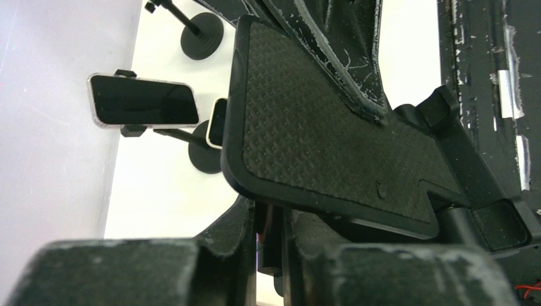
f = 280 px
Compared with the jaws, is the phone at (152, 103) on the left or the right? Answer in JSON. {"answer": "left"}
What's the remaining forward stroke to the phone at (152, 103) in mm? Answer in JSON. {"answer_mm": 226}
